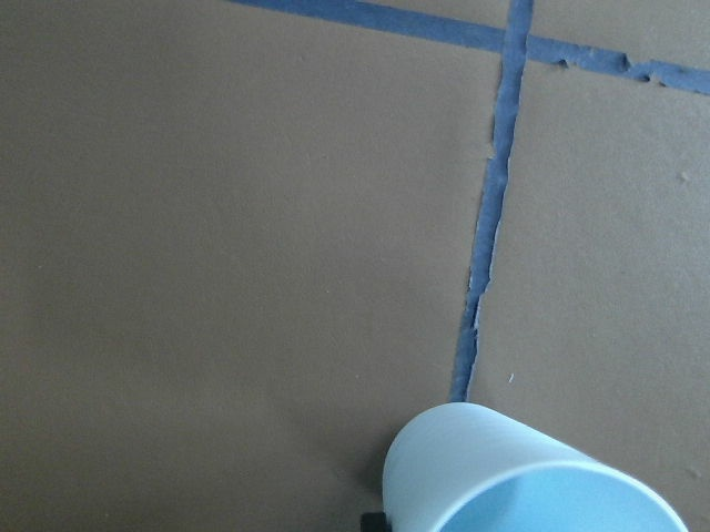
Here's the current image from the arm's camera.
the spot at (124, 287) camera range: 7.7 inches
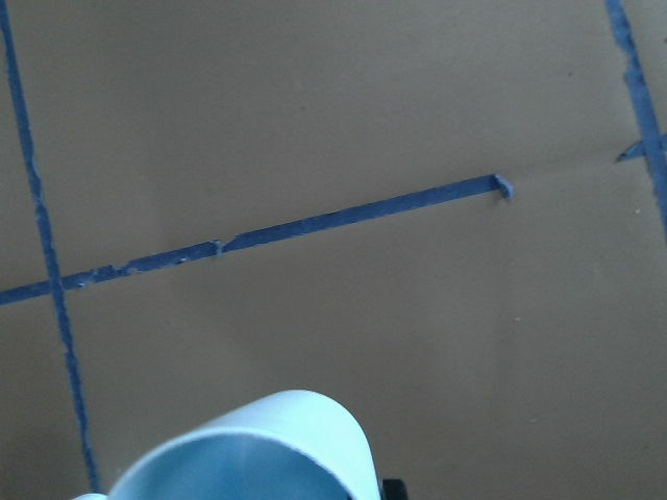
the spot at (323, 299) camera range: 12.1 inches
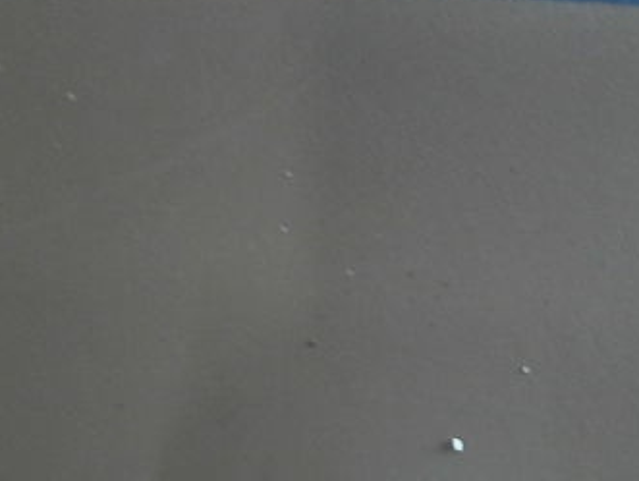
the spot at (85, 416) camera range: 8.6 inches
